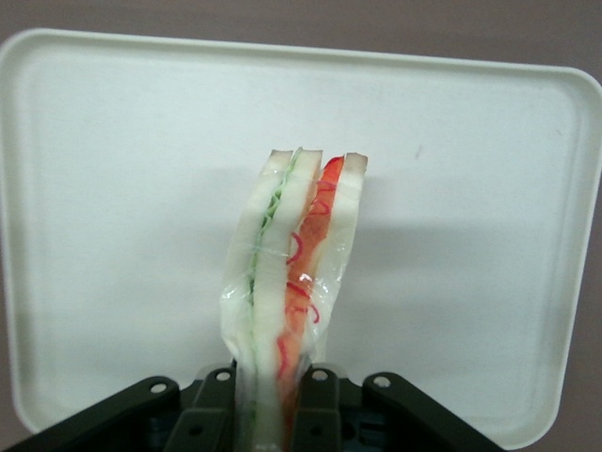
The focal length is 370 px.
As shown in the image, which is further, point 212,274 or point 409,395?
point 212,274

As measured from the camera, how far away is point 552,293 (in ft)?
0.826

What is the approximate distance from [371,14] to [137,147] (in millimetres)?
167

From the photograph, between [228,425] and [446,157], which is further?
[446,157]

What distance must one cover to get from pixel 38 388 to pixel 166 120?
0.664ft

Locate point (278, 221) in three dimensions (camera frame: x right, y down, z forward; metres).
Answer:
(-0.009, -0.003, 0.136)

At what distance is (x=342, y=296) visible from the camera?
248 mm

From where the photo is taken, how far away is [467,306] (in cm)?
25.3

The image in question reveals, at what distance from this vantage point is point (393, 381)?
11.3cm

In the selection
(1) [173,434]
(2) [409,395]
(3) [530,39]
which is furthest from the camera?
(3) [530,39]

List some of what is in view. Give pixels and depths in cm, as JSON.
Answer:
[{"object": "tray", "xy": [113, 188], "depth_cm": 23.2}]

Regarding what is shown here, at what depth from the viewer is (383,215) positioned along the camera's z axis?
0.791 feet

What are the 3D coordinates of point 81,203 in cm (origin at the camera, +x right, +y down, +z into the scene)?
(-14.2, -1.7, 23.3)

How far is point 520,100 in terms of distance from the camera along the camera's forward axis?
0.233 metres

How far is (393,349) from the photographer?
256 millimetres

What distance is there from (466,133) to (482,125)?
0.037 feet

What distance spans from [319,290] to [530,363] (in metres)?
0.220

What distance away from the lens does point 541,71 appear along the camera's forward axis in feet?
0.746
